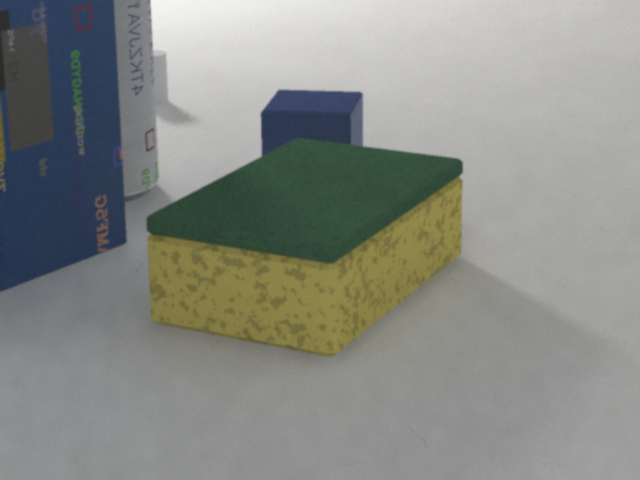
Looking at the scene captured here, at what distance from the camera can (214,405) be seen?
0.476 metres

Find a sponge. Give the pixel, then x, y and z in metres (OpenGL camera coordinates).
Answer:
[304, 244], at (-0.005, -0.001, -0.499)

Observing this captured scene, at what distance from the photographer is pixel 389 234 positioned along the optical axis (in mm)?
532

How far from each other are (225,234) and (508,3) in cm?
60.7

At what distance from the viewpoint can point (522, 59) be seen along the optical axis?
2.996 ft

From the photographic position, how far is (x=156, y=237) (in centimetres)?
52.6

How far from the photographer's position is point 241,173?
57.0 centimetres

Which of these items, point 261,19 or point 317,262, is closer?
point 317,262

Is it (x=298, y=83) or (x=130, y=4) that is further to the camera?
(x=298, y=83)

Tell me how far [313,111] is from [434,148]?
10.1cm

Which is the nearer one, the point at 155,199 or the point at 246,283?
the point at 246,283

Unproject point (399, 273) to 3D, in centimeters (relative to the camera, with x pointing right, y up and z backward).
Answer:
(2.7, -1.2, -54.4)

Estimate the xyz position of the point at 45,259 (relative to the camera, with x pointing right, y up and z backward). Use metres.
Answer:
(-0.101, -0.007, -0.581)

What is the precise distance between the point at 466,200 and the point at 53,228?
18.0 centimetres

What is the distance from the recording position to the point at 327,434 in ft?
1.498

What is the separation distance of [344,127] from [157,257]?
0.152 metres

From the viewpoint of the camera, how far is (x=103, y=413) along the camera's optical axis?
0.471 meters

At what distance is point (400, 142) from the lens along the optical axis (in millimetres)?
749
